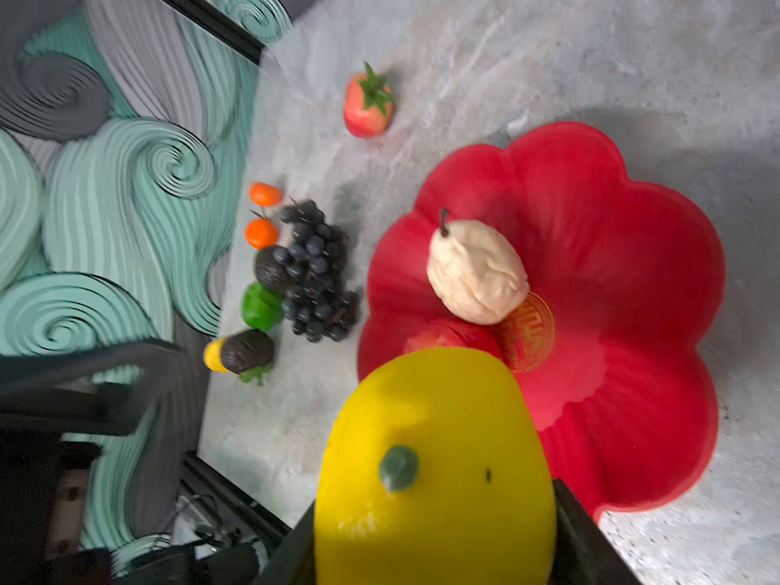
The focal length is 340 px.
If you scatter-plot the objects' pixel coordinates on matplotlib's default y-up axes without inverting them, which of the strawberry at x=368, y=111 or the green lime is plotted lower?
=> The strawberry
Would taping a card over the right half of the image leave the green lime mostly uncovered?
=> Yes
